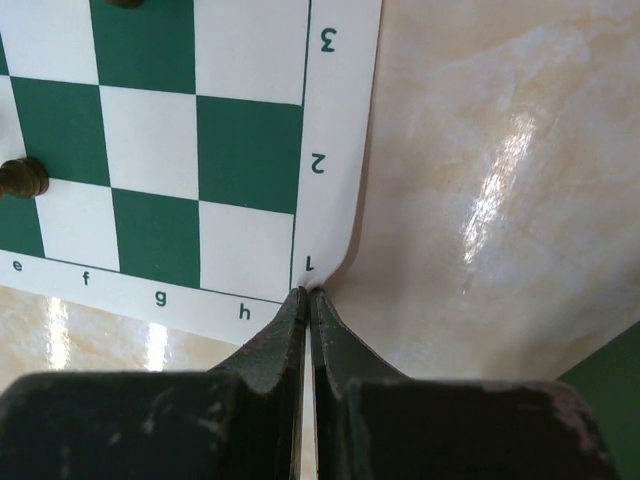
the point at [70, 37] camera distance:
13.3 cm
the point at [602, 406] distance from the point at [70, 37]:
21.4 cm
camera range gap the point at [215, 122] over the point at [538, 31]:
2.8 cm
